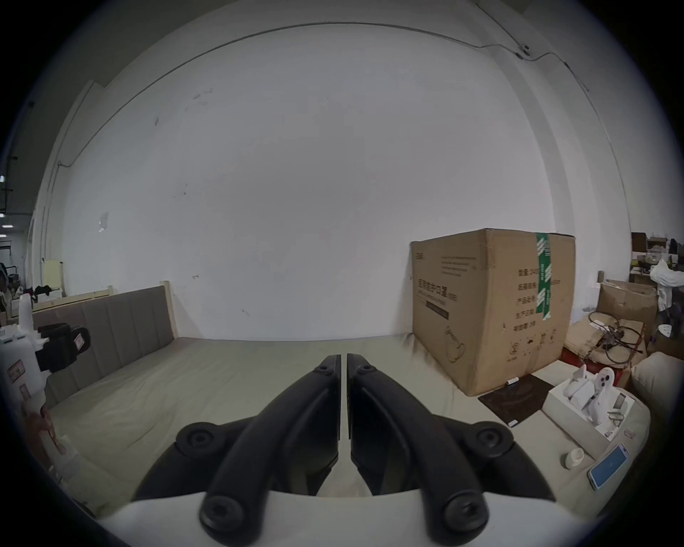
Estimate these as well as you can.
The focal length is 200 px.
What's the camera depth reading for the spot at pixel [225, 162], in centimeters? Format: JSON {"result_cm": 96.5}
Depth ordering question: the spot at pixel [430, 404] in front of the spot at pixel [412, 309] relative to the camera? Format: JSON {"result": true}
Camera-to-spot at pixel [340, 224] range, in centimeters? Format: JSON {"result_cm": 100.8}
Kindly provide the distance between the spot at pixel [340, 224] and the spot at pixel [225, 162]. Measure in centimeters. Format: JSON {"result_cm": 81.3}
